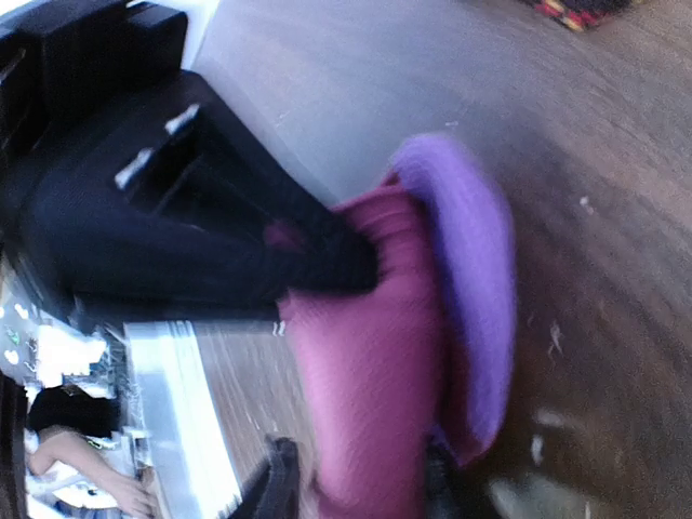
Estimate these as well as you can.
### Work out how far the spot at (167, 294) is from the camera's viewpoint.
About 75 mm from the camera.

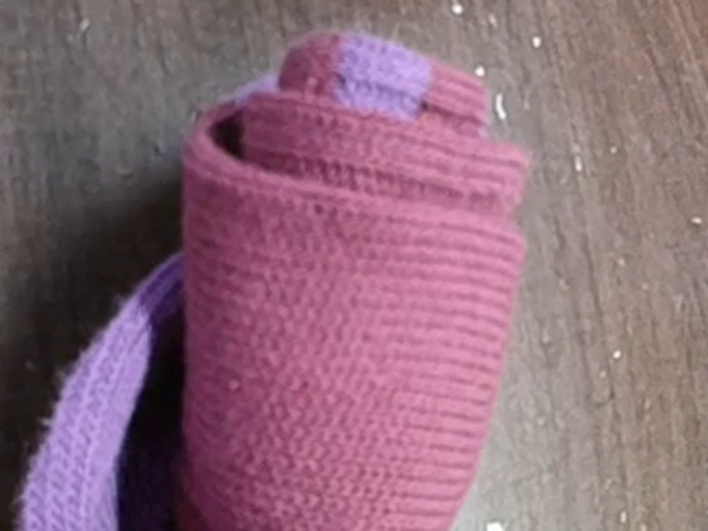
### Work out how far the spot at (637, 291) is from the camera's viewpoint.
About 160 mm from the camera.

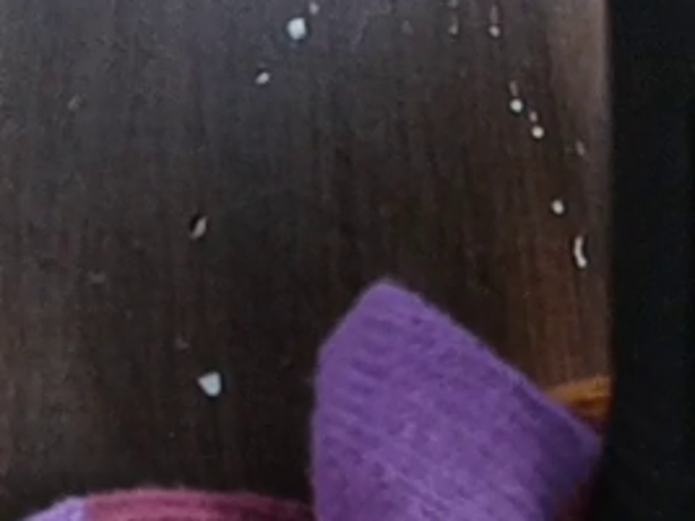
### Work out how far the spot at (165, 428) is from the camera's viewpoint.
About 109 mm from the camera.

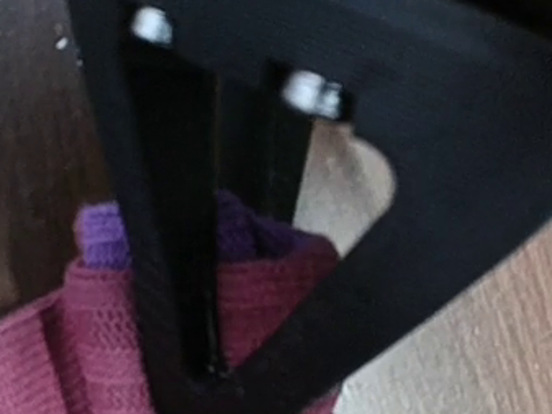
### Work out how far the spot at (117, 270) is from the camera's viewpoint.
About 90 mm from the camera.

